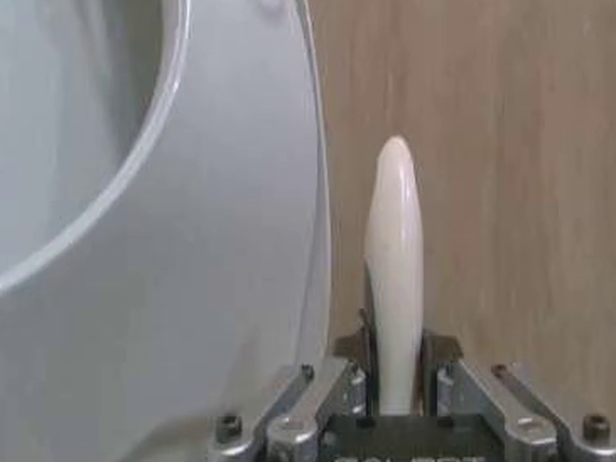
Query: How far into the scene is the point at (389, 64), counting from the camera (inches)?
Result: Roughly 20.3 inches from the viewpoint.
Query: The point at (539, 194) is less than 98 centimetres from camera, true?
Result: yes
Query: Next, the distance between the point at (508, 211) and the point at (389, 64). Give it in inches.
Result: It comes to 6.2 inches.
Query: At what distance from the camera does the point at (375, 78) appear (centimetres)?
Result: 52.4 centimetres.
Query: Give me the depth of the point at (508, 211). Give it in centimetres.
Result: It's roughly 44.8 centimetres from the lens.
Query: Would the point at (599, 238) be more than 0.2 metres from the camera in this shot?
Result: yes
